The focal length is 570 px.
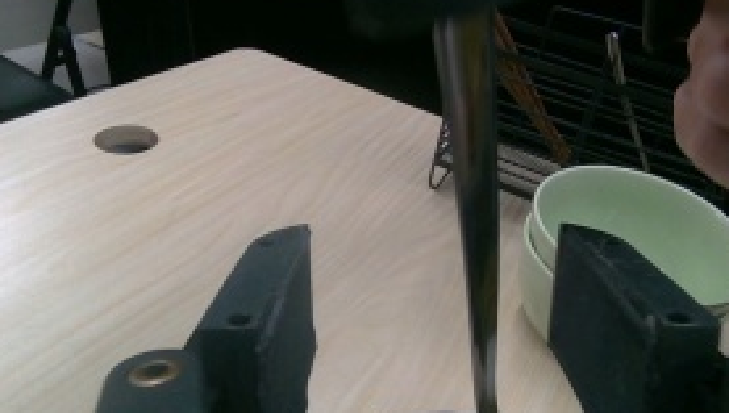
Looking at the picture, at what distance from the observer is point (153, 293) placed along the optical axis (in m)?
0.34

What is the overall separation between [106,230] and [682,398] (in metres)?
0.37

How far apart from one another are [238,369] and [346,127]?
19.17 inches

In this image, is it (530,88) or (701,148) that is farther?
(530,88)

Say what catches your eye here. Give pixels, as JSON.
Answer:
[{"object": "fork", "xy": [472, 222]}]

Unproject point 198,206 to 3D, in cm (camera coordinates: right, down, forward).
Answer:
(-11.9, 0.0, 41.4)

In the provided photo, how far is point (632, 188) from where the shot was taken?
14.05 inches

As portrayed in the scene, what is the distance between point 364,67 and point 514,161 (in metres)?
0.88

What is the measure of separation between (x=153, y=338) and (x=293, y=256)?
9.76 inches

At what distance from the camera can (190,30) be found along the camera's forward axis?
60.75 inches

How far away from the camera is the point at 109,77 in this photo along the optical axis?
1.70 metres

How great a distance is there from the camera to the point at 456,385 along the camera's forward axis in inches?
12.23

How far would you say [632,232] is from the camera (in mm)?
362

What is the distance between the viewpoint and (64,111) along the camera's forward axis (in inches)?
19.65

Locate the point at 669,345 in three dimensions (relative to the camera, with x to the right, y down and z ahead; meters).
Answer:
(0.038, 0.017, 0.069)

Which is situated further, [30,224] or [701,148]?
[30,224]

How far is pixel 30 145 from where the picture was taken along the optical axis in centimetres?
44.8

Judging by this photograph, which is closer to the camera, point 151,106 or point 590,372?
point 590,372
